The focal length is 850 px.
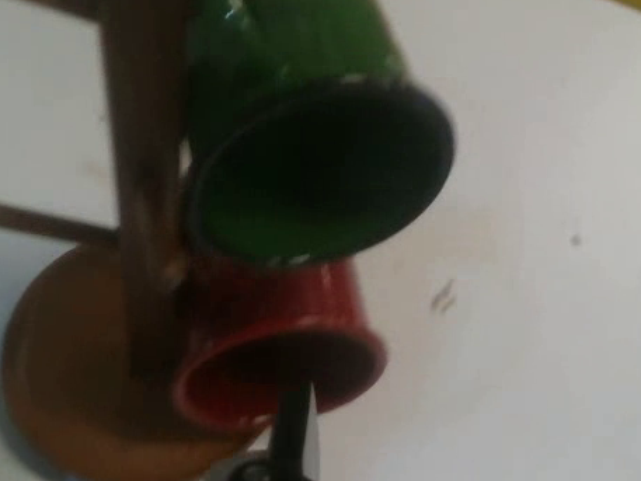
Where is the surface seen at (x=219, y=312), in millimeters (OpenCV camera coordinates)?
(-42, 30, 355)

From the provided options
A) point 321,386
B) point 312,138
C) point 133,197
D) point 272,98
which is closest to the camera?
point 272,98

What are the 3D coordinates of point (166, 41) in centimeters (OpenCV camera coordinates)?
(-4.2, -5.4, 23.5)

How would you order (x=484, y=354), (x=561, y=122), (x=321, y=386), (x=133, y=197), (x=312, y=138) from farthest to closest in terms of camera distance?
1. (x=561, y=122)
2. (x=484, y=354)
3. (x=321, y=386)
4. (x=312, y=138)
5. (x=133, y=197)

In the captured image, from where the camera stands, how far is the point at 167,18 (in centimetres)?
22.9

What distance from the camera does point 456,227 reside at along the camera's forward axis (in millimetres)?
545

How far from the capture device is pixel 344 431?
1.537 feet

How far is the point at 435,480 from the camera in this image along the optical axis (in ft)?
1.515

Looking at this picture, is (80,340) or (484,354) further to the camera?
(484,354)

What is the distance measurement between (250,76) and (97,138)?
0.324m

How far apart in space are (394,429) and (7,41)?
35.3 cm

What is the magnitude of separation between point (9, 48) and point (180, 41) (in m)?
0.371

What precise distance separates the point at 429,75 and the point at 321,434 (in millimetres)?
277

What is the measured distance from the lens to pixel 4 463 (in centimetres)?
43.5

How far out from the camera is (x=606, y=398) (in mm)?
501

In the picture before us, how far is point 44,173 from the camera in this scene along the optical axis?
0.522m

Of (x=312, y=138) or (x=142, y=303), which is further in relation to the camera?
(x=142, y=303)

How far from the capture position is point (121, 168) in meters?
0.282

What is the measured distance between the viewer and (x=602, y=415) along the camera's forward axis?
495 millimetres

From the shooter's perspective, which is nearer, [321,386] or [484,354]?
[321,386]

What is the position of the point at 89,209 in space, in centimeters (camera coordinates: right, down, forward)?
(-13.8, -1.8, 51.5)

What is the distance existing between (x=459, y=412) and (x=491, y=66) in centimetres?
26.7

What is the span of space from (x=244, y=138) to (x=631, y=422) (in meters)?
0.350
